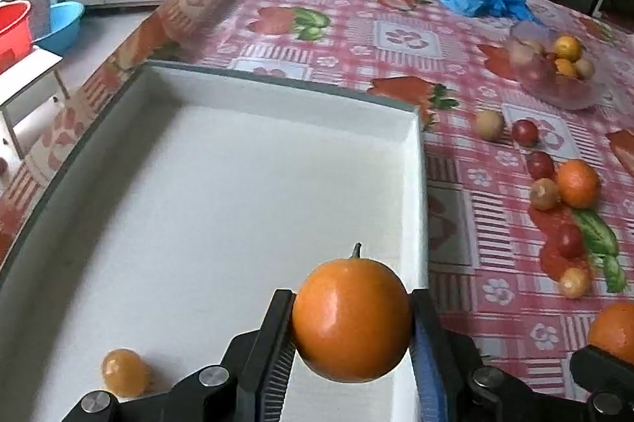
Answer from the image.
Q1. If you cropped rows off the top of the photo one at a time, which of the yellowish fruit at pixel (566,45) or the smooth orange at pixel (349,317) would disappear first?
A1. The yellowish fruit

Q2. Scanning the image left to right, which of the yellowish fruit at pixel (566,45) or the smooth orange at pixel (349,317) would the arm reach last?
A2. The yellowish fruit

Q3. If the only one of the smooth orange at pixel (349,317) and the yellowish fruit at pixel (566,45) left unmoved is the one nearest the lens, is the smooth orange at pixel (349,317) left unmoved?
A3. Yes

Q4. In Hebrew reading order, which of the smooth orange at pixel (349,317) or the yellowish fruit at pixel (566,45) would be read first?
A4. The yellowish fruit

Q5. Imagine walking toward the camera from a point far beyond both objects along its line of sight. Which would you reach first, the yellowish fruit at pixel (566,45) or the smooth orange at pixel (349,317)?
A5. The yellowish fruit

